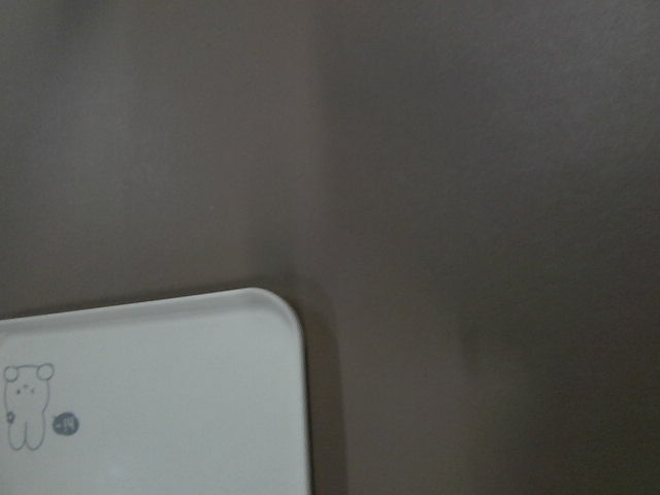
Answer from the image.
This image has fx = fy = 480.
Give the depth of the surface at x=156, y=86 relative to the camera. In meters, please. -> 0.383 m.
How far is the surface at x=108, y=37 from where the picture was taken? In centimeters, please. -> 41.7 cm.
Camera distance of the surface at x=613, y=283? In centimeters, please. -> 23.3 cm.
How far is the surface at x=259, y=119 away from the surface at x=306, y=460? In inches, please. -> 8.9 in.
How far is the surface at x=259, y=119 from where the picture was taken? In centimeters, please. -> 33.6 cm.
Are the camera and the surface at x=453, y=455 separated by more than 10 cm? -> Yes.
